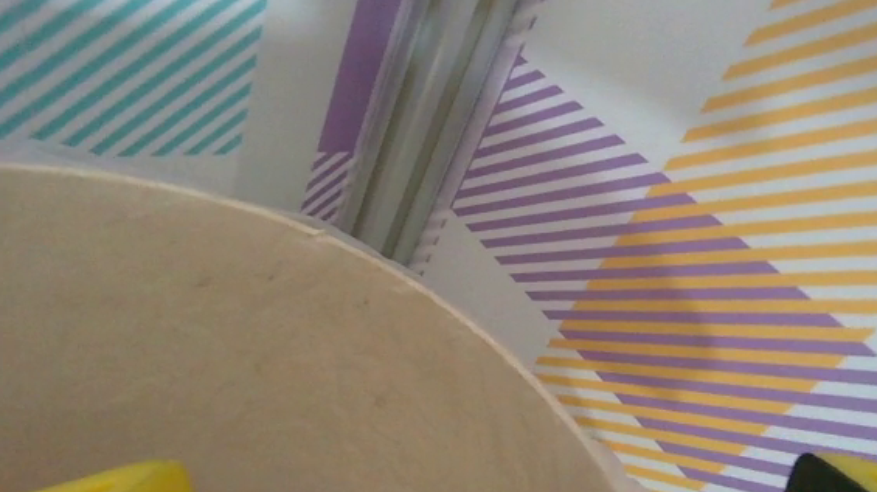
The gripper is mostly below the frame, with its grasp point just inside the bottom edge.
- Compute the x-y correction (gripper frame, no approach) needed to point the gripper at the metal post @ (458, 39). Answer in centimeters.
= left 1.2, up 4.1
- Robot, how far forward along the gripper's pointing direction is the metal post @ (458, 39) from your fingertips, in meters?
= 0.218
